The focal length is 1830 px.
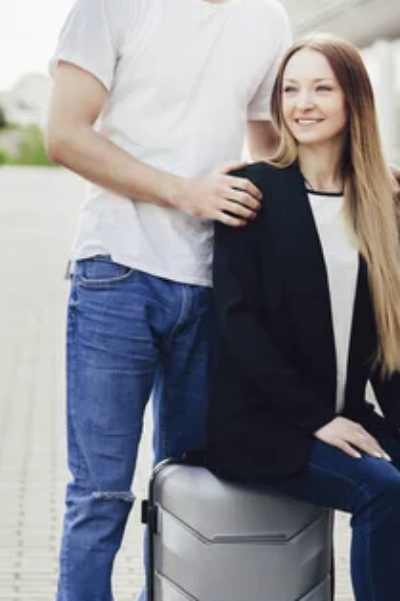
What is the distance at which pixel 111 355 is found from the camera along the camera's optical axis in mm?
4227

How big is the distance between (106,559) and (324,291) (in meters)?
0.80

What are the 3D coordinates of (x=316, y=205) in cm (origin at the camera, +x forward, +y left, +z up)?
(420, -27, 22)

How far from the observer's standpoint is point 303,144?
424cm

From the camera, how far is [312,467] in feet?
13.1

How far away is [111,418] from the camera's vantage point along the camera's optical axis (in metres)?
4.23

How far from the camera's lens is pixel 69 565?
4227 millimetres

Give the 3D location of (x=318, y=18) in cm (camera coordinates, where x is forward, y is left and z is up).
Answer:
(5041, -328, 780)

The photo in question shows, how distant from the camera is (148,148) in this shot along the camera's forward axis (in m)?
4.27

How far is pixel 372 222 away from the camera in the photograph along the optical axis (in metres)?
4.15

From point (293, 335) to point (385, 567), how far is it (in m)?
0.56

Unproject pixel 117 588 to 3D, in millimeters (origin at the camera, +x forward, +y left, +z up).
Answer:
(5829, 259, -907)

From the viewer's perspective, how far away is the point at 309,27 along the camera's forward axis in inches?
2093

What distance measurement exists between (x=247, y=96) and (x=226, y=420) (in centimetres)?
81

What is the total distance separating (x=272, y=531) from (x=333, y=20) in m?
44.7

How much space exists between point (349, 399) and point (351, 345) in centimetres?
13

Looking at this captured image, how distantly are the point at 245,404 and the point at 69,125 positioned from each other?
75 centimetres

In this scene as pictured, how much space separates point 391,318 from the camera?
4150mm
